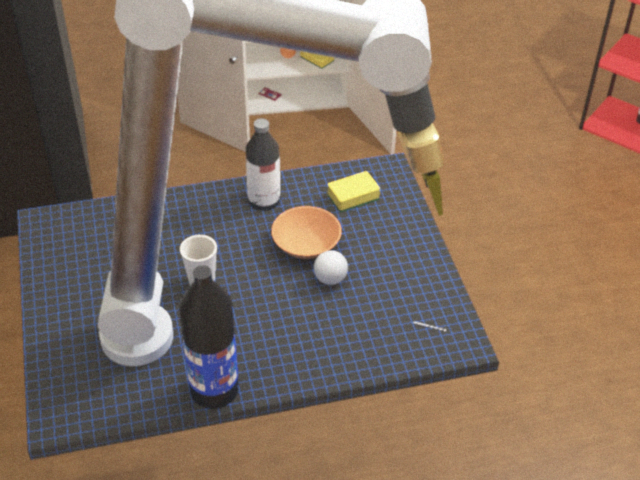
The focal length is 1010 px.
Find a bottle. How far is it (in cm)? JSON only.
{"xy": [263, 168], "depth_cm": 207.6}
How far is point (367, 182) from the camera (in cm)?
217.6
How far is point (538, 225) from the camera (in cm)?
349.4
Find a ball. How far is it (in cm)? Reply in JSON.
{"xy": [330, 267], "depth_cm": 196.8}
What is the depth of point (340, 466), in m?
2.81
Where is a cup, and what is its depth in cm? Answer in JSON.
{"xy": [198, 254], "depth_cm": 199.0}
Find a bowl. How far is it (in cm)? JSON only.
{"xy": [306, 232], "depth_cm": 211.1}
